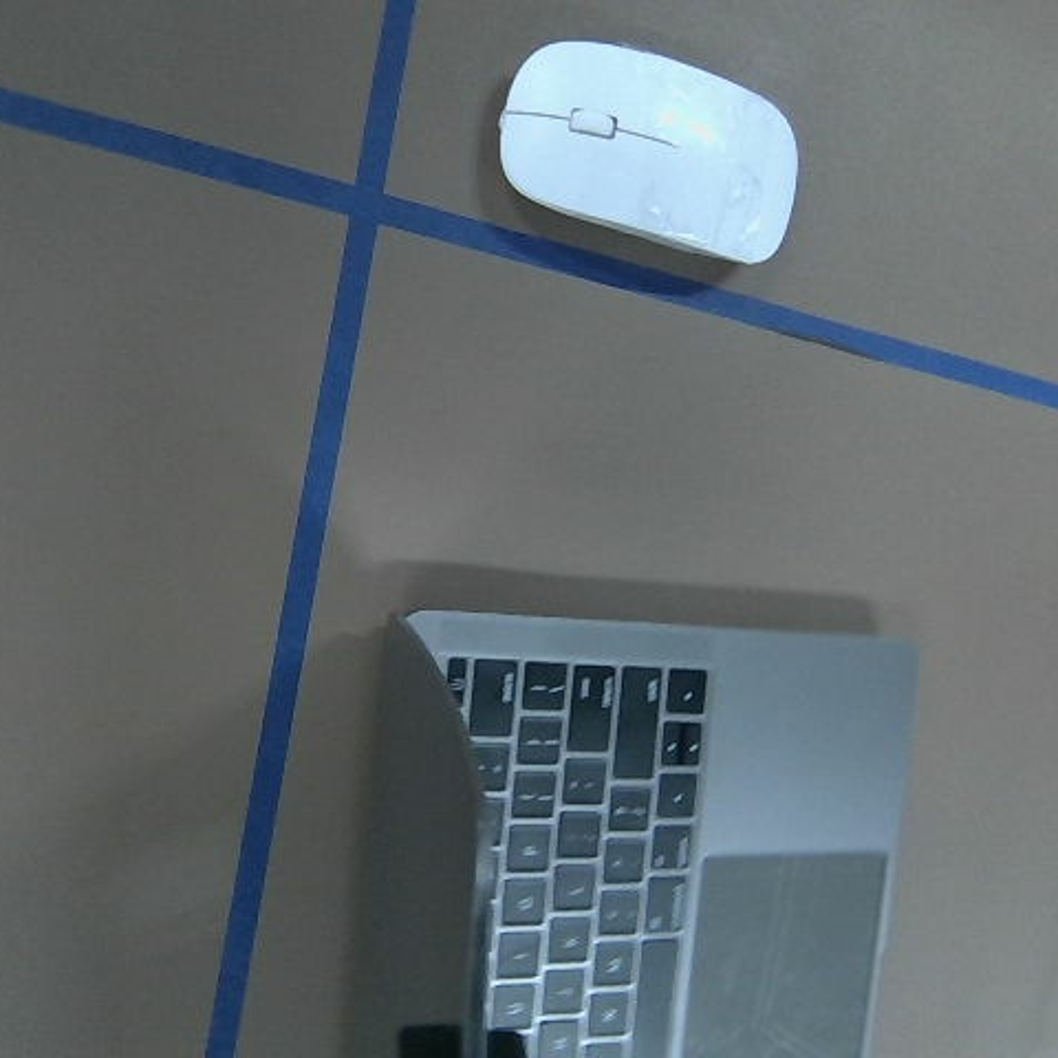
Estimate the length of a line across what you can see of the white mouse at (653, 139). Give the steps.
Physical size ≈ 5.8 cm
Edges: (626, 230), (676, 63)
Size in pixels = √((676 − 626)² + (230 − 63)²) = 174 px
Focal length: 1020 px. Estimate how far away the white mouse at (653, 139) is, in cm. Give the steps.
Depth = focal length × physical size ÷ size in pixels = 1020 × 5.8 ÷ 174 = 34.0 cm
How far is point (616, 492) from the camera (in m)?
0.367
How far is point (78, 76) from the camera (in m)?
0.308
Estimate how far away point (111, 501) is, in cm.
31.9
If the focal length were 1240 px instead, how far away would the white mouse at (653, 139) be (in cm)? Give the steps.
Depth = focal length × physical size ÷ size in pixels = 1240 × 5.8 ÷ 174 = 41.3 cm
